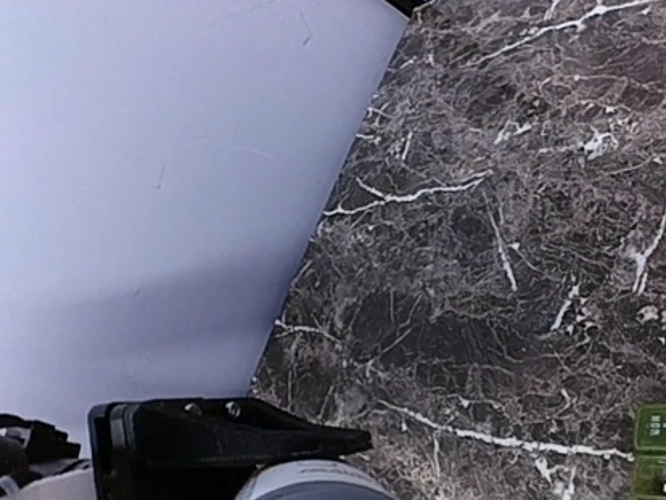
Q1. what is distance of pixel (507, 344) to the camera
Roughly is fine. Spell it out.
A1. forty-two centimetres

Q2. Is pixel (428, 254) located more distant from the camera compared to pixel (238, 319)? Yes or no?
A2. no

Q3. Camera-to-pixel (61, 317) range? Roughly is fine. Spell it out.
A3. sixty-five centimetres

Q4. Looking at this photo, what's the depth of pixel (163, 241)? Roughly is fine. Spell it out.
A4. seventy centimetres

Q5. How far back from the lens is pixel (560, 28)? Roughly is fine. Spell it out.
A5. fifty centimetres

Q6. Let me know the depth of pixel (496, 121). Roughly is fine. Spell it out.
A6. fifty-three centimetres

